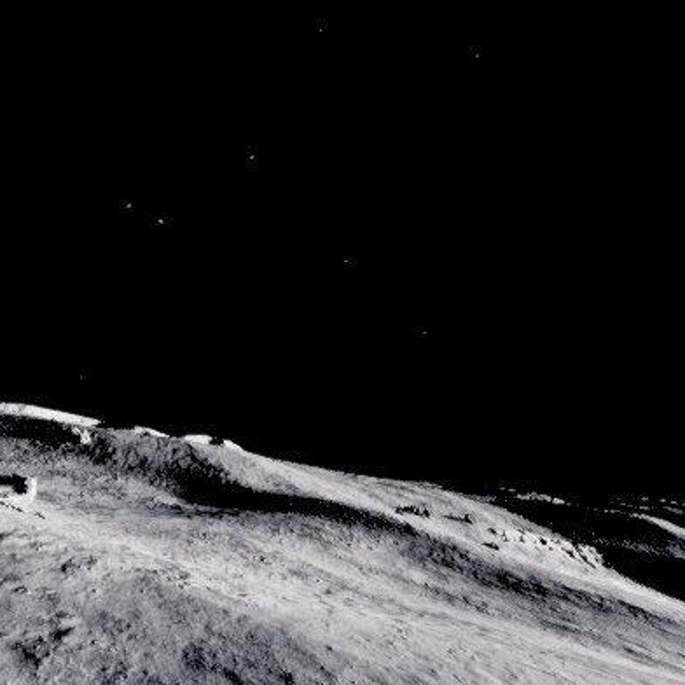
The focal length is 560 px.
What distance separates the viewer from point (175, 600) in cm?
1391

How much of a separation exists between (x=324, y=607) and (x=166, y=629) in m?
8.21

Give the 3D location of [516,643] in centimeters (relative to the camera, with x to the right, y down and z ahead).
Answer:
(794, 1397, 2363)

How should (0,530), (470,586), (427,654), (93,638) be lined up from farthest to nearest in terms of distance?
(470,586), (0,530), (427,654), (93,638)

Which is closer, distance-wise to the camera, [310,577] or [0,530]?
[0,530]

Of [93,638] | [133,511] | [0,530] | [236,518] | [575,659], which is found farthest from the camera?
[236,518]

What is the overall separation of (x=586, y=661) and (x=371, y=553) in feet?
141

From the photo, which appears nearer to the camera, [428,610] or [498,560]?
[428,610]

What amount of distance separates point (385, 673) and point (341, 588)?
86.4ft

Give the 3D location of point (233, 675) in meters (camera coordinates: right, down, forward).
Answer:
(-2.19, 6.76, 10.28)

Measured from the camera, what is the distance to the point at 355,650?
13.0 meters

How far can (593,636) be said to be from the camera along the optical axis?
42209mm

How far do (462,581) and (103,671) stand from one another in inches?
2197

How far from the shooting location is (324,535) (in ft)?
216

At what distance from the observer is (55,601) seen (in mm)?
11967

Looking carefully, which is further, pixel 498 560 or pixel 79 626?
pixel 498 560

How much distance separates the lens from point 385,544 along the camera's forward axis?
6985 centimetres

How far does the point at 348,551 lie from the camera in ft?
197

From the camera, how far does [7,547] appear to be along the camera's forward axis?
1499 centimetres

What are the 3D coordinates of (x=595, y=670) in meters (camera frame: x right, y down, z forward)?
(9.26, 12.17, 18.84)

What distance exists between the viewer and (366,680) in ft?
37.0

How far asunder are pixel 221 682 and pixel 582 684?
11717 mm

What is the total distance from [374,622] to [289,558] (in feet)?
94.6
